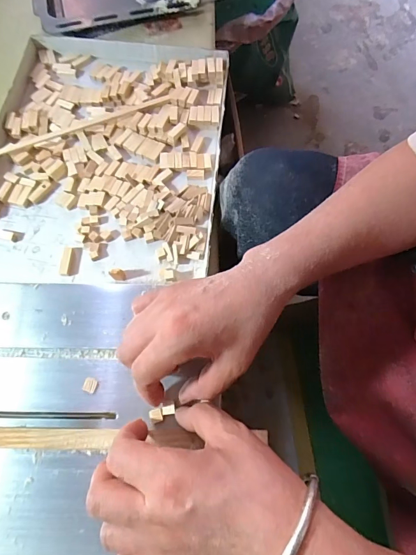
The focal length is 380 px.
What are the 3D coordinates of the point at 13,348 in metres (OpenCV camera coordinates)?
(-0.174, 0.062, 0.349)

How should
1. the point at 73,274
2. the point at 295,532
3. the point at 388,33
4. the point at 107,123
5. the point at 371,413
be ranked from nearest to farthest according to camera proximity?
the point at 295,532 → the point at 371,413 → the point at 73,274 → the point at 107,123 → the point at 388,33

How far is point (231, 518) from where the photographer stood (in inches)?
9.18

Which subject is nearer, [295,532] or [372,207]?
[295,532]

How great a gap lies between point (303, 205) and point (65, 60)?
45.4 centimetres

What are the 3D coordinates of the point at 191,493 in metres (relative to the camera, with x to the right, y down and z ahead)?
(-0.010, 0.128, 0.239)

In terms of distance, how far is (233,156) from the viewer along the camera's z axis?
1031mm

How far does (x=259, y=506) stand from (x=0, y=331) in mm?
265

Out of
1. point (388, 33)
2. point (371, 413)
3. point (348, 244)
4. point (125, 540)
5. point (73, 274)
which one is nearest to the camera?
point (125, 540)

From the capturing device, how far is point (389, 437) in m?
0.376

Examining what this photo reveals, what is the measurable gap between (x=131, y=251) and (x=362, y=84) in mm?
1512

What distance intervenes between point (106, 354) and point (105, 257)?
16.0cm

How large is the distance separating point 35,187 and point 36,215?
0.039 m

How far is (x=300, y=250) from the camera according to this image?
29.8 cm

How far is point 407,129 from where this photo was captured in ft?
4.664

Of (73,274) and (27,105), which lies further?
(27,105)

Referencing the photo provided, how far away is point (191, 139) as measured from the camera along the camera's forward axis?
20.82 inches

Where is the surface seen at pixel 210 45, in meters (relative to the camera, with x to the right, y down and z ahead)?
(0.005, -0.414, 0.631)

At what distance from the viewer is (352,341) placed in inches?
15.68

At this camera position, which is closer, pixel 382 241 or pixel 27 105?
pixel 382 241

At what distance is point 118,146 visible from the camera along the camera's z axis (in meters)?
0.518

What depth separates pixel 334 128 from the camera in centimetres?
143.6

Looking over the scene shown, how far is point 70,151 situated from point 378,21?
174.7cm
